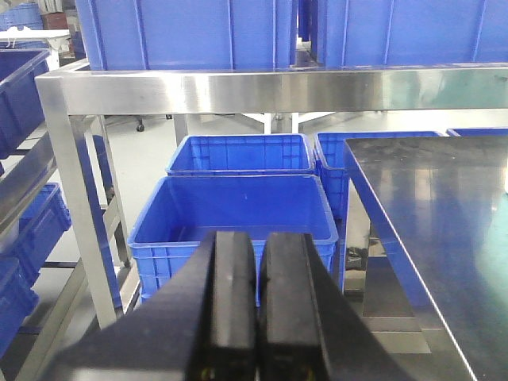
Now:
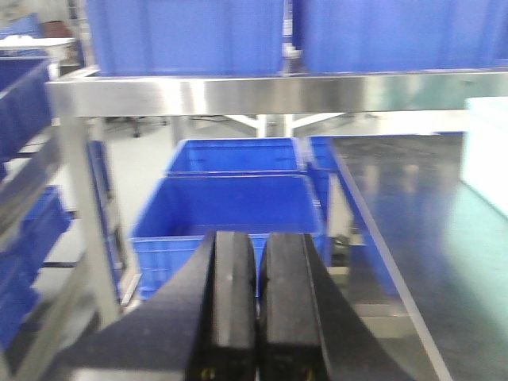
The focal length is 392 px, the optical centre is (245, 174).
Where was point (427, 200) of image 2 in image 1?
[459, 213]
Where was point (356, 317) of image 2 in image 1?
on the gripper
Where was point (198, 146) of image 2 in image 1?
[202, 143]
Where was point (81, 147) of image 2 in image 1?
[74, 146]
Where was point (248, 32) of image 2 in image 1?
[254, 22]
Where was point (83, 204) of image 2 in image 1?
[78, 206]
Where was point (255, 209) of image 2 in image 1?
[262, 210]
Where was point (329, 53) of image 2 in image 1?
[344, 45]
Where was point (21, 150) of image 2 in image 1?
[19, 145]
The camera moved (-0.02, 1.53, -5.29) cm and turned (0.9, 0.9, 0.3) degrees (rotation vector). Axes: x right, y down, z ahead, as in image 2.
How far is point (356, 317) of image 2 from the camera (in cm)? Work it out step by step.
In image 1: it moves with the camera, so can't triangulate
Depth ≈ 8.0 cm
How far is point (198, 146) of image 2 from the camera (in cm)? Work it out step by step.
In image 1: (202, 143)
Lens distortion: small
Corrected for the turn = (202, 143) rotated by (-0.9, -0.9, -0.3) degrees = (196, 149)
Parallax in y = 149 - 146 = 3 px, too small to triangulate
Depth ≈ 141.7 cm
